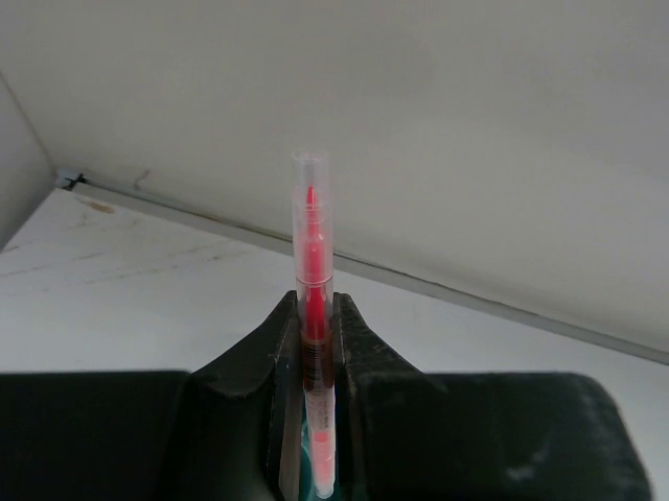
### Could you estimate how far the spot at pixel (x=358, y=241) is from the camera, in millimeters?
488 mm.

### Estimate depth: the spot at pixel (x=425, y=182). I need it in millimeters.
391 mm.

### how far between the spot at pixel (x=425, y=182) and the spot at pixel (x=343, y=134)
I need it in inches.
3.6 in.

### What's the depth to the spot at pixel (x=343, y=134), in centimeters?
36.7 cm.

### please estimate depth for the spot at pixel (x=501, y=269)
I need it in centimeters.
47.5 cm.

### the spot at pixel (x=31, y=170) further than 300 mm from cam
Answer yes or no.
Yes.

